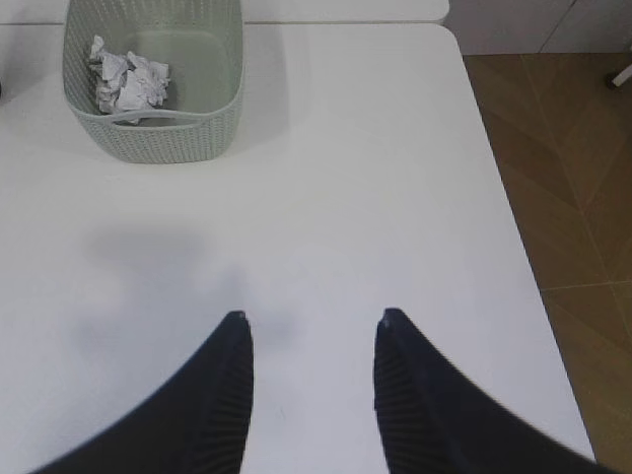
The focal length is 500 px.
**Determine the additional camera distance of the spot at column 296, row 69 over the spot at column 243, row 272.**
Around 10.4 centimetres, I think.

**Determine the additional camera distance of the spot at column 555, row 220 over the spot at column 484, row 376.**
Around 87.1 centimetres, I think.

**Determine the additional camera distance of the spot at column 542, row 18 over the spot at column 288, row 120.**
Around 88.6 centimetres, I think.

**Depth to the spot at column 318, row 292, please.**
Roughly 45.8 centimetres.

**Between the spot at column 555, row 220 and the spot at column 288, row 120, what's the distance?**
Around 102.1 centimetres, point to point.

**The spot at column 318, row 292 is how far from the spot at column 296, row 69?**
Looks like 26.5 centimetres.

